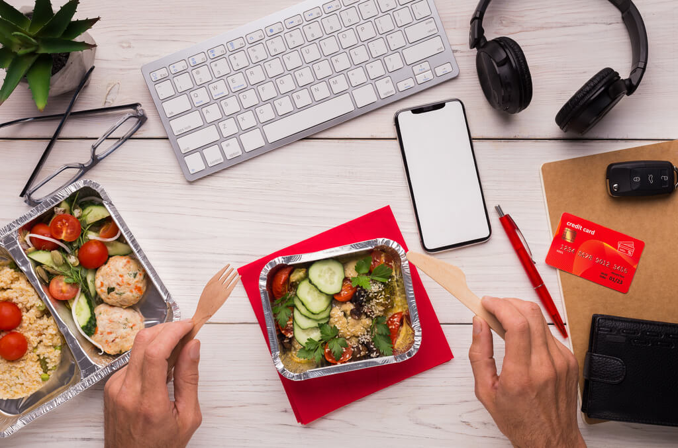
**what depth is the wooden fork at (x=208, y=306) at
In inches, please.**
I'd say 21.1in.

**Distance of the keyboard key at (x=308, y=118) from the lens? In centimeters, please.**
Somewhere near 57.9cm.

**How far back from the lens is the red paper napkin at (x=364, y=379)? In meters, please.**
Maybe 0.591m.

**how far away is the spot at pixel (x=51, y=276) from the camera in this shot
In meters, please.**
0.561m or so.

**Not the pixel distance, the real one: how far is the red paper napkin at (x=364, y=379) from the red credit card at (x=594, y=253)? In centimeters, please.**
My estimate is 26.1cm.

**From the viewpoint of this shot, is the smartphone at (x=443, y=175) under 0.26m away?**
no

